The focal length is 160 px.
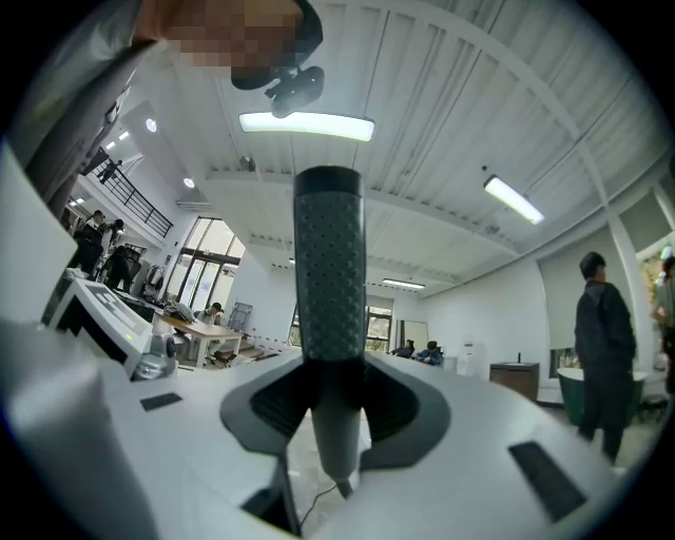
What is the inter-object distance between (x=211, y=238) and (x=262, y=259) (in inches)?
141.58

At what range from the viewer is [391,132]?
3.990 ft

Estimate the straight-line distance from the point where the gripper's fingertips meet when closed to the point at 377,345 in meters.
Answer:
5.732

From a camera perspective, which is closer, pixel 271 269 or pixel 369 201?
pixel 369 201

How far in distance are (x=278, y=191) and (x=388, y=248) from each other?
229.6cm

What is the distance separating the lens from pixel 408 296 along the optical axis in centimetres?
540.7

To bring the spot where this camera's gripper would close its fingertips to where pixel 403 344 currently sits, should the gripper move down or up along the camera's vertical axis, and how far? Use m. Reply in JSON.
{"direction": "down", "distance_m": 2.267}

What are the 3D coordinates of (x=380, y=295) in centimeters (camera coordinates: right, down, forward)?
(145.9, 83.3, 548.0)

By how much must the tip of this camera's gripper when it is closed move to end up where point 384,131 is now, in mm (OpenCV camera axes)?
(452, -1428, 1118)

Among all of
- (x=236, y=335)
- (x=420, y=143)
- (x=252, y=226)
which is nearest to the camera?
(x=420, y=143)

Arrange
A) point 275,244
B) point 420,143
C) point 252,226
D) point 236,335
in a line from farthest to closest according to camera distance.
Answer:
point 275,244 > point 252,226 > point 236,335 > point 420,143

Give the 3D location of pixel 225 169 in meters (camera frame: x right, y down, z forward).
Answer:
(-1.679, -1.525, 1.823)

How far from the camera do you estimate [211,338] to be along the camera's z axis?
1457 millimetres

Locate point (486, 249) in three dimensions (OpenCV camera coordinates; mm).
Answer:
(2923, -451, 2469)

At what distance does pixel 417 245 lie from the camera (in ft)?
9.486

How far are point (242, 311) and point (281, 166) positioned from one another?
15.168 ft

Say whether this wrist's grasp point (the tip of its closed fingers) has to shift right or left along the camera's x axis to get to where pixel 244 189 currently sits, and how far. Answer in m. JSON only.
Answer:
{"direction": "left", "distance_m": 1.519}

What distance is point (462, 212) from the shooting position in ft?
6.189

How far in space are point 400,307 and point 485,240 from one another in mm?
3713

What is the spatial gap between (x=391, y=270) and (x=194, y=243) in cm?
798.2

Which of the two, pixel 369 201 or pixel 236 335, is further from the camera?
pixel 236 335

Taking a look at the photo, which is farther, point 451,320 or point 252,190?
point 451,320

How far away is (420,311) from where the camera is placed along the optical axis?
5200 millimetres

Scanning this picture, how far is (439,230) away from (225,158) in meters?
3.445

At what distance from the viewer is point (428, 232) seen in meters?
2.482

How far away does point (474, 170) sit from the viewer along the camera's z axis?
1292 millimetres

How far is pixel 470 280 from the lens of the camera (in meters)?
3.259
